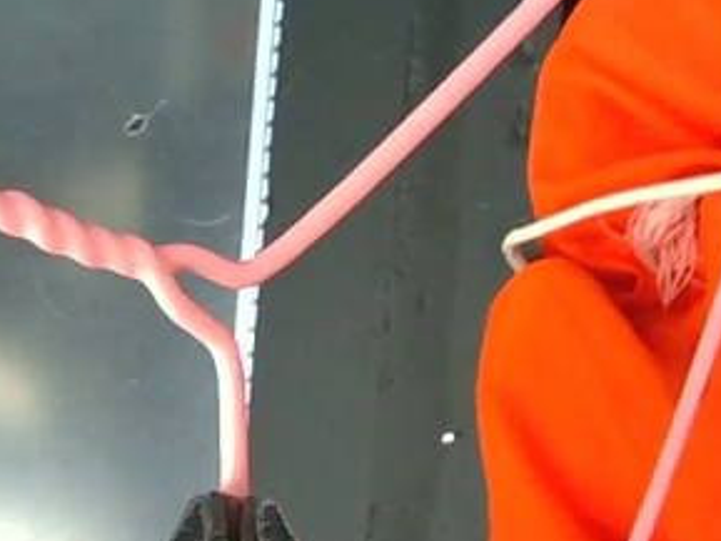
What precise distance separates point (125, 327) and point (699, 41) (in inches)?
10.10

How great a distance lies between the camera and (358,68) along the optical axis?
0.420m

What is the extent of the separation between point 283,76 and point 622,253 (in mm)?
168

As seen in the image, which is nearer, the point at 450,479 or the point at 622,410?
the point at 622,410

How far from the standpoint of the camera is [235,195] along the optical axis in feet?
1.414

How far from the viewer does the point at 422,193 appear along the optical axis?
403 millimetres

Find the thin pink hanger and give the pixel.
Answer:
[48,220]

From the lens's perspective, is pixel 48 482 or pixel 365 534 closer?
pixel 365 534

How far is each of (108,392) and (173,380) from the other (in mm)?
35

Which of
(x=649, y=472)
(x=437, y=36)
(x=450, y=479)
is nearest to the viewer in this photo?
(x=649, y=472)

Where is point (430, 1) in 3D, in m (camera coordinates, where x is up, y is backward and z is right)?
(0.107, -0.414, 0.027)

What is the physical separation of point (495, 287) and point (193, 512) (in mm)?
267

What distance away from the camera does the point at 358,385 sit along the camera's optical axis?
39.9 centimetres

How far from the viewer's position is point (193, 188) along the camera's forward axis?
438 millimetres

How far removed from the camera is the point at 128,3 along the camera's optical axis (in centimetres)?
46.5

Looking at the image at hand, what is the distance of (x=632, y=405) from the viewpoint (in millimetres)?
293

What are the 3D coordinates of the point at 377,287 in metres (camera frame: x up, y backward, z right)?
(-0.008, -0.402, 0.006)

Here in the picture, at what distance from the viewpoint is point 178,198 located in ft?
1.446
